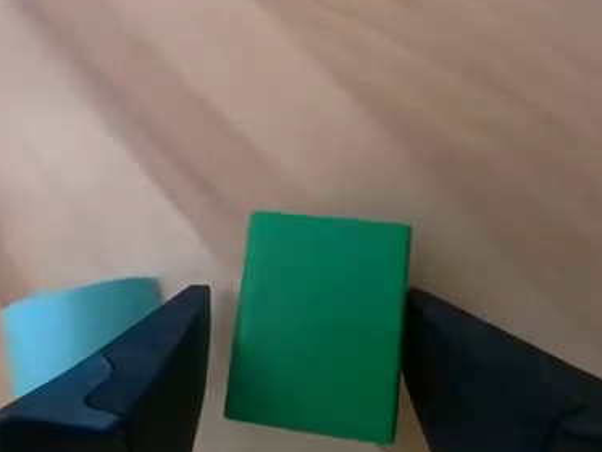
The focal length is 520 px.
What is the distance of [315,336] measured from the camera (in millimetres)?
91

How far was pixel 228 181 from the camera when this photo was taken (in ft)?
0.388

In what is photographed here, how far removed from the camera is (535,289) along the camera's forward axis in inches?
4.34

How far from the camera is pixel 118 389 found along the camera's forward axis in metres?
0.063

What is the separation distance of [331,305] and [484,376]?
2.7 cm

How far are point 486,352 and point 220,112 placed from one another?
7.7 cm

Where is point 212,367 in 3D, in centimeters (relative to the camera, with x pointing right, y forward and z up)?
(-2.0, 11.4, -3.1)

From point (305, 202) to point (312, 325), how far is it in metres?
0.034

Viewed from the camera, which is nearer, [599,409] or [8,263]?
[599,409]

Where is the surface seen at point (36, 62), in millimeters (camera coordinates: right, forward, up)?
(-67, 126, 41)

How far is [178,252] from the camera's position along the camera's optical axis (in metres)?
0.117

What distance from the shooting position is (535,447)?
6.4 centimetres

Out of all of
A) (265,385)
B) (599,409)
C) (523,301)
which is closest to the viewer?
(599,409)

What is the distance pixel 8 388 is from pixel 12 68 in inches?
3.10

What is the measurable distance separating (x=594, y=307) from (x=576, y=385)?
48 mm

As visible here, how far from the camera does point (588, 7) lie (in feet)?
0.384

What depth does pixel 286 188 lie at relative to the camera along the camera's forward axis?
117 mm

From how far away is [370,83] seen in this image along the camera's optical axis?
0.389 ft

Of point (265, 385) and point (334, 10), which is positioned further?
point (334, 10)

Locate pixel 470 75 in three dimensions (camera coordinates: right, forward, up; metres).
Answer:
(0.037, 0.117, 0.033)

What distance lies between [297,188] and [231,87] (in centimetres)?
2.9

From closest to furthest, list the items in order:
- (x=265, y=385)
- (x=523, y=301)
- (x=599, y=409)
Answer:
1. (x=599, y=409)
2. (x=265, y=385)
3. (x=523, y=301)
